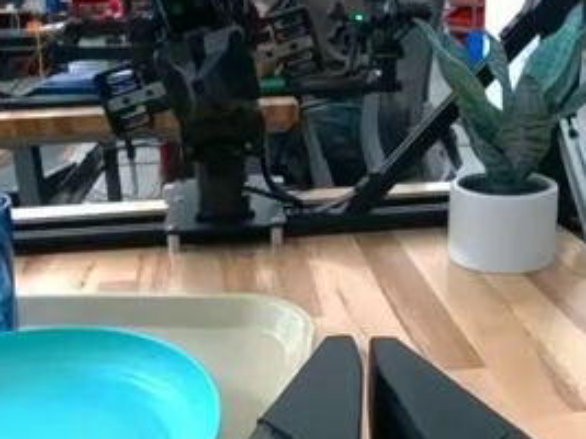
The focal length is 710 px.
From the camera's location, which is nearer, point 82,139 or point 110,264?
point 110,264

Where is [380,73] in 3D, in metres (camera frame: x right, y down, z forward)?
(0.076, -0.125, 0.613)

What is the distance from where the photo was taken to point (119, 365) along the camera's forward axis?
48.0 centimetres

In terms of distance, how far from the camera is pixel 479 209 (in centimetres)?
64.4

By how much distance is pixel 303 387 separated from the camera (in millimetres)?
85

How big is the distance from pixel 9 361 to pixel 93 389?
65 mm

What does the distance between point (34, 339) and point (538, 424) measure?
1.102 ft

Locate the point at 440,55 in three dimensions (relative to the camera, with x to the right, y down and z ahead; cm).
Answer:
(13.3, -14.7, 64.3)

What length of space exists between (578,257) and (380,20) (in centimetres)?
29.6

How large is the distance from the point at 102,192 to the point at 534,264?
2.25 meters

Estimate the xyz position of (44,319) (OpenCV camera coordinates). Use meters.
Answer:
(-0.200, 0.081, 0.575)

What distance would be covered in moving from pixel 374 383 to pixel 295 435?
0.068 ft

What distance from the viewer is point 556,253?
27.28 inches

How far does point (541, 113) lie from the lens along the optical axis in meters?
0.61

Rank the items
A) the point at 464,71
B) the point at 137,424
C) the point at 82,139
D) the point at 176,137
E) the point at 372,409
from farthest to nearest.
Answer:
the point at 82,139, the point at 176,137, the point at 464,71, the point at 137,424, the point at 372,409

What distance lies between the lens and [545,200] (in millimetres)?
639

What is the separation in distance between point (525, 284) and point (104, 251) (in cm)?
42.7

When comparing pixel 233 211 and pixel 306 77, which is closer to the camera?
pixel 306 77

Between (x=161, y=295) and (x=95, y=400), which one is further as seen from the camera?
(x=161, y=295)

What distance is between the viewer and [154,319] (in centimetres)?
57.1

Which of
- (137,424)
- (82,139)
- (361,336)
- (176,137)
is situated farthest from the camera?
(82,139)

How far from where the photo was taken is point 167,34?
0.64 m

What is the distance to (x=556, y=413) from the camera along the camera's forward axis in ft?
1.41
